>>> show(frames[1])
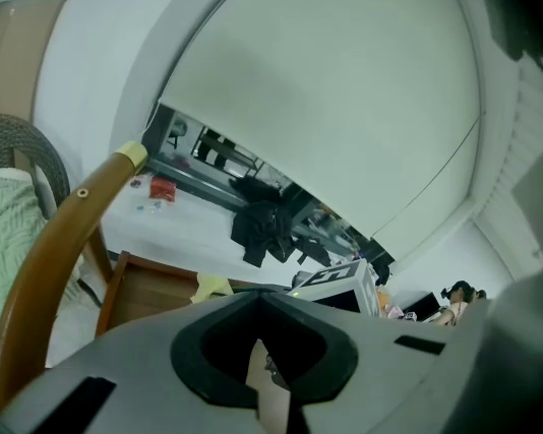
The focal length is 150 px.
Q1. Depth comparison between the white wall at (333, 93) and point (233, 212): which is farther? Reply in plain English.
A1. The farther one is point (233, 212).

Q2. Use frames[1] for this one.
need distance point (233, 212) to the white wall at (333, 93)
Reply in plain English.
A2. I'd say 758 mm.

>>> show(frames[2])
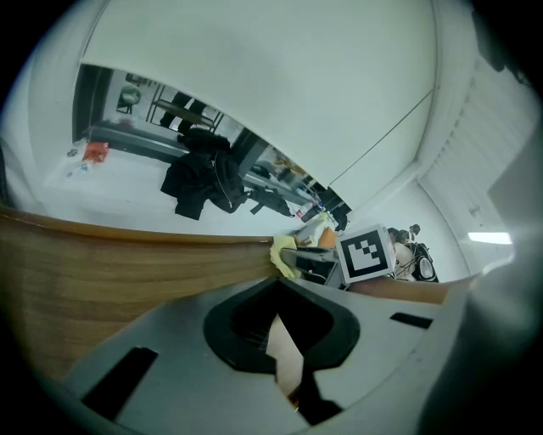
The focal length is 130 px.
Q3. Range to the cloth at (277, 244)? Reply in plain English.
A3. I'd estimate 268 mm.

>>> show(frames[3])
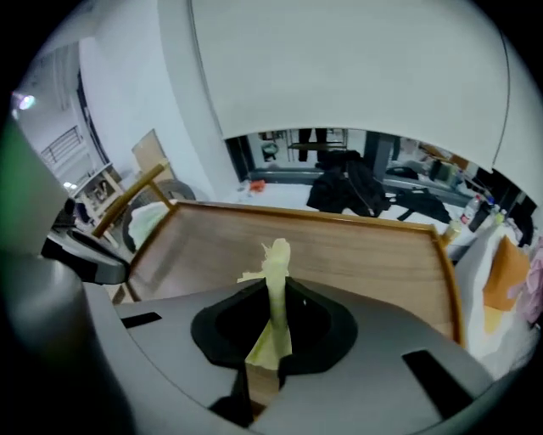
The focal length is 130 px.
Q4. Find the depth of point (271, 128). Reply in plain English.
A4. Approximately 577 mm.

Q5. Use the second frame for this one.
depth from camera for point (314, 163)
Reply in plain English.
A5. Estimated at 862 mm.

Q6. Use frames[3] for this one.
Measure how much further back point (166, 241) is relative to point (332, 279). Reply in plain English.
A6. Approximately 109 mm.

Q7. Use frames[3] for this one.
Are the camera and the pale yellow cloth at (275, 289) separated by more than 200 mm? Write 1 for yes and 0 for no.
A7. 0

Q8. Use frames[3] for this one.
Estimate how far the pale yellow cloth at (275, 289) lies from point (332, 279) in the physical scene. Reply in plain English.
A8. About 96 mm, straight-line.

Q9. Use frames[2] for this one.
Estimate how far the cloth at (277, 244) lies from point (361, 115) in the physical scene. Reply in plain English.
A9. I get 981 mm.

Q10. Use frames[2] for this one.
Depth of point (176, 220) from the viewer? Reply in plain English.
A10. Looks like 437 mm.

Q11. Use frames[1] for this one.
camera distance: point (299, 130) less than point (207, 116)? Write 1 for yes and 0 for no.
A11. 0

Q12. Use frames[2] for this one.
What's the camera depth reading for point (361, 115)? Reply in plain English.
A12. It's about 621 mm away.

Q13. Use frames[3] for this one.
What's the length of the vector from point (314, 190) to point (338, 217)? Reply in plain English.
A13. It comes to 508 mm.

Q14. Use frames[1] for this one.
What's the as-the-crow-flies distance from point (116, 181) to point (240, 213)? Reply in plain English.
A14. Roughly 737 mm.

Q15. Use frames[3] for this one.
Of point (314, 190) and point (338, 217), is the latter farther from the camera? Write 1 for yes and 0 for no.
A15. 0

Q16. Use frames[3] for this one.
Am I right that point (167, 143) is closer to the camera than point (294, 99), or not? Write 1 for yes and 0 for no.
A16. 0

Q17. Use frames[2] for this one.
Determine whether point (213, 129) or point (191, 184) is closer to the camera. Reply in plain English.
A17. Point (191, 184) is closer.

